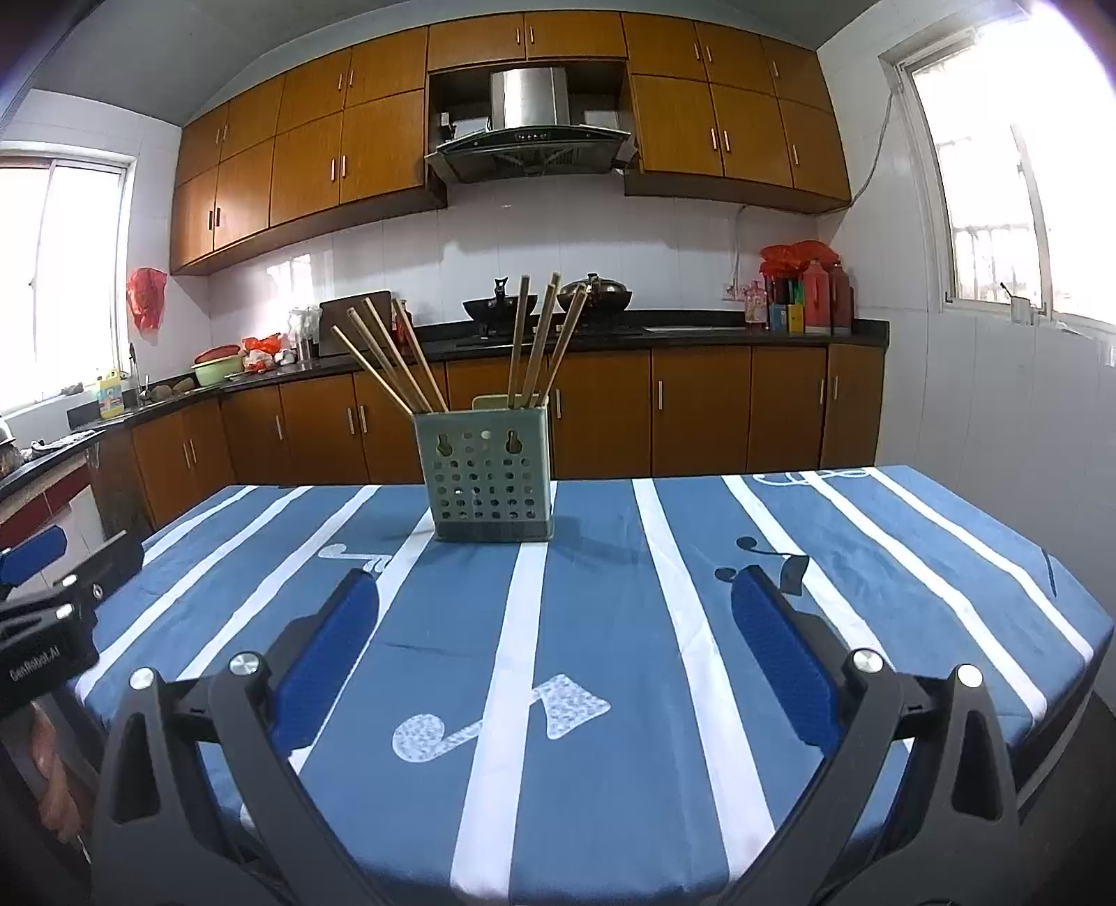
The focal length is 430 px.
the green perforated utensil holder width, estimated - 12.9 cm
